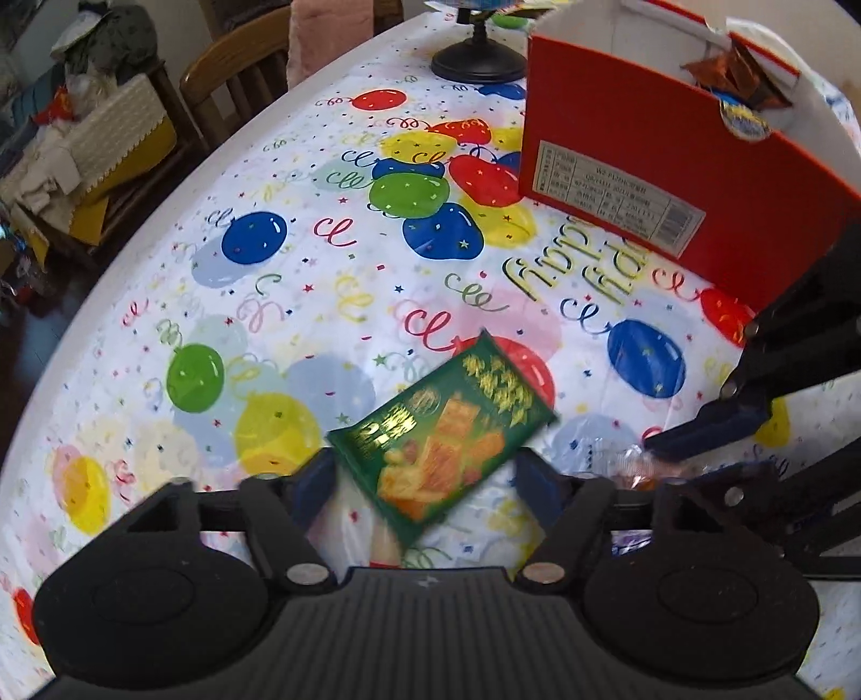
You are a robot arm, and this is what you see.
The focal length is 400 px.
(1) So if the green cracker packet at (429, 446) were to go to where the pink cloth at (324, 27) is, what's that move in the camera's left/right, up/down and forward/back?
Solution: Left by 183 mm / up by 623 mm / forward by 367 mm
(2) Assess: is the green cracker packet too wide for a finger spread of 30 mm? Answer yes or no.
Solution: Yes
